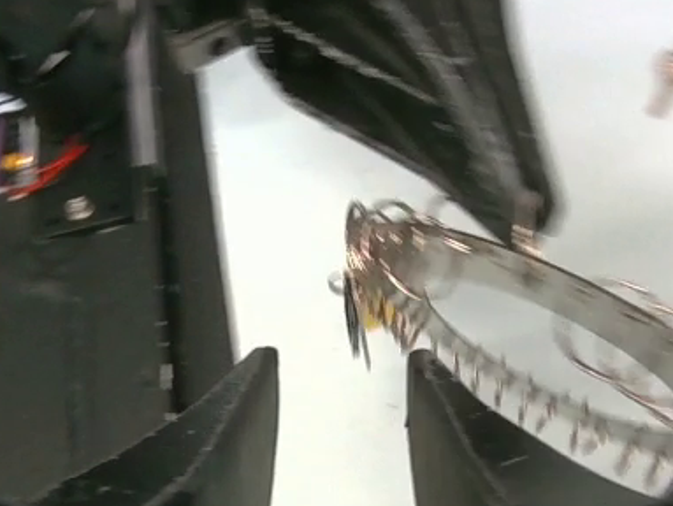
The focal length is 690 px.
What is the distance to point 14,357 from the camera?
0.419m

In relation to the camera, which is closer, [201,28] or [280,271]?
[201,28]

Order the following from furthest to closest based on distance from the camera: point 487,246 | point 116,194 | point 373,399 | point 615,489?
point 116,194
point 373,399
point 487,246
point 615,489

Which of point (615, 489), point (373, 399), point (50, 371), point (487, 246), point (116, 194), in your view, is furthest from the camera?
point (116, 194)

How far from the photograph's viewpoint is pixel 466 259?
0.172 m

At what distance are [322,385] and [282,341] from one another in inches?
1.44

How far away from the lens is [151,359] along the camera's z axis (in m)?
0.405

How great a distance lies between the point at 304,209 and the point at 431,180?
10.54 inches

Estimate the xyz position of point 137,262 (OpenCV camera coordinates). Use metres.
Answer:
(-0.125, 0.006, 0.434)

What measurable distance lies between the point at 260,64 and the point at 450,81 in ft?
0.199

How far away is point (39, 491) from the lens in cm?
38.0

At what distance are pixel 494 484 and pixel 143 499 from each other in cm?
3.8

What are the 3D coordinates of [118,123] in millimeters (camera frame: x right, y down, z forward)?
(-150, -89, 480)

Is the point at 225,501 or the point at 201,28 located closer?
the point at 225,501

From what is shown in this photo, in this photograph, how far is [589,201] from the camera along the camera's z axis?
0.409m

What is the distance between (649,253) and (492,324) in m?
0.099

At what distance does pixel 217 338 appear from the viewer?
41.2cm

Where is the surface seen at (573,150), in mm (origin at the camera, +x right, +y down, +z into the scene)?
(147, -63, 425)

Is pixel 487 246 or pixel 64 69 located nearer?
pixel 487 246

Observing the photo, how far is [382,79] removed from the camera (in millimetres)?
163

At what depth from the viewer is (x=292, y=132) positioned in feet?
1.524

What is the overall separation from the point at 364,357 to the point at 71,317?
184mm

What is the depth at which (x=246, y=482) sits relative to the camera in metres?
0.101
